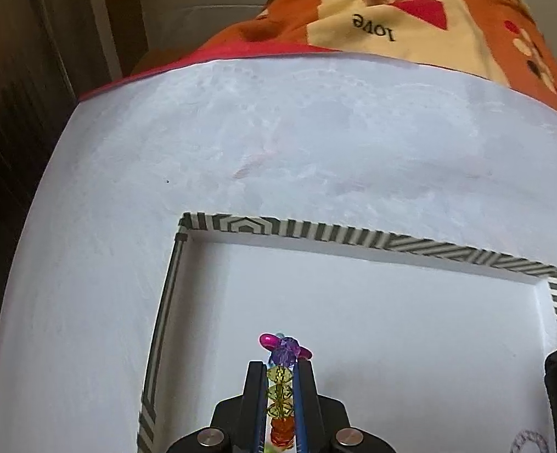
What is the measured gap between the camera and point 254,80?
0.988 feet

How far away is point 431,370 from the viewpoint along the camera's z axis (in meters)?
0.209

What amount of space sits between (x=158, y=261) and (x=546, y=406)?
1.145 feet

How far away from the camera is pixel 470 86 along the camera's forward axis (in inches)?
12.46

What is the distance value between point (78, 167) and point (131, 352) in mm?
187

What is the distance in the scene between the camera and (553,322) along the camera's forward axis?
0.222 metres

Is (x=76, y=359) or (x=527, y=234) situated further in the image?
(x=527, y=234)

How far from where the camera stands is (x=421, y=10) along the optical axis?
1.118ft

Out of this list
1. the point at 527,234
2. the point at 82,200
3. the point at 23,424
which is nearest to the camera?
the point at 23,424

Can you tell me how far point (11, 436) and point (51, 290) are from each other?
11.9 cm

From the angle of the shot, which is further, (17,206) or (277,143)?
(17,206)

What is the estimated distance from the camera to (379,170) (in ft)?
0.964

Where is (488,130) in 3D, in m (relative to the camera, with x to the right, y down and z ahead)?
(0.226, -0.115, 0.310)

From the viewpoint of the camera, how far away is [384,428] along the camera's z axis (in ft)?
0.605

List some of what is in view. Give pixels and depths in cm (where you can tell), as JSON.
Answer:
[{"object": "striped tray", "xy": [369, 240], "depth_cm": 23.5}, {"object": "orange-yellow bead bracelet", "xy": [280, 400]}]

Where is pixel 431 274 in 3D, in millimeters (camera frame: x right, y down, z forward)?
(124, 36, 252)

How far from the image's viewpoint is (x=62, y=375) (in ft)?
0.600

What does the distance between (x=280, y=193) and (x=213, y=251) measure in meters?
0.077
